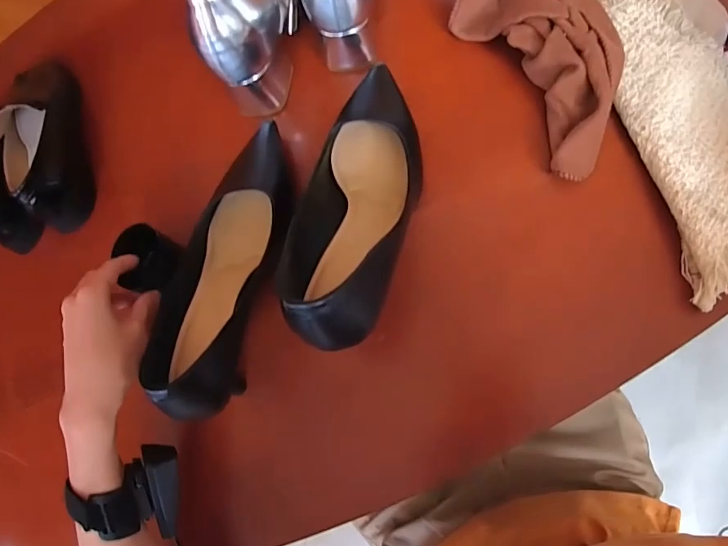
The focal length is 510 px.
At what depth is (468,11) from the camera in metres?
0.39

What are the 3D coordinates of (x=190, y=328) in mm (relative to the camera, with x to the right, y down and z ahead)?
(-123, 40, 340)

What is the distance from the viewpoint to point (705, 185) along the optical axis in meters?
0.32

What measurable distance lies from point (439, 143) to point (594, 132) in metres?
0.12

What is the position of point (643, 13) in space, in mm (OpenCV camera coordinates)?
(242, -234, 356)

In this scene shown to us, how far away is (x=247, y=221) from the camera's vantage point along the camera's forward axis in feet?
1.23

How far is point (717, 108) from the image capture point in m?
0.34

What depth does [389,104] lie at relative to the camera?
385mm

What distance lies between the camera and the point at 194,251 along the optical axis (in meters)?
0.38

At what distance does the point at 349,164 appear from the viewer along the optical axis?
0.39 m

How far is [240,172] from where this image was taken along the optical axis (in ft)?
1.30

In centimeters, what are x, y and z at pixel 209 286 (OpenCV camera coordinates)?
(-11.6, 1.1, 36.6)

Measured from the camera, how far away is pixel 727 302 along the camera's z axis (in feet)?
1.06
